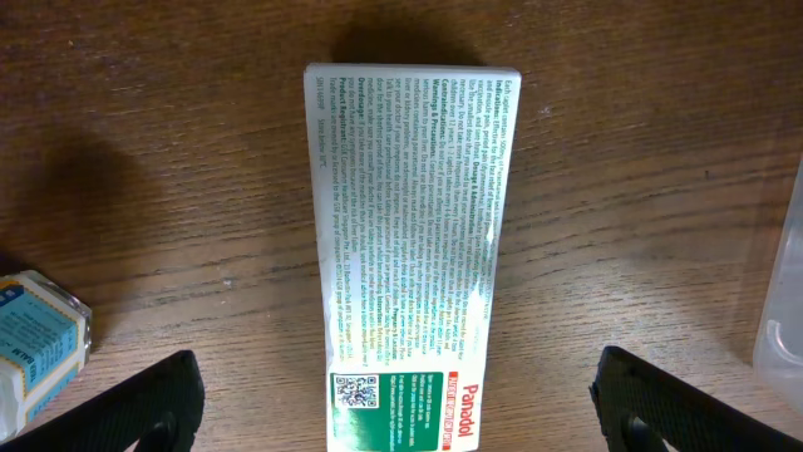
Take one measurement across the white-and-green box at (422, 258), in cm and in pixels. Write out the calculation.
Actual size ≈ 4.7 cm
Edge pixels: (319, 258), (496, 258)
Apparent size = 496 - 319 = 177 px
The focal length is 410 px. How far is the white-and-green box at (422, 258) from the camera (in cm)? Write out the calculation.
Depth = focal length * actual size / apparent size = 410 * 4.7 / 177 = 10.9 cm
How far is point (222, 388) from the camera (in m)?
0.156
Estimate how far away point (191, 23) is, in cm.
11.2
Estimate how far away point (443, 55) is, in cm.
11.8
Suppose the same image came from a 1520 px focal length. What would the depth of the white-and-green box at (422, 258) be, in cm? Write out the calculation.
Depth = focal length * actual size / apparent size = 1520 * 4.7 / 177 = 40.4 cm
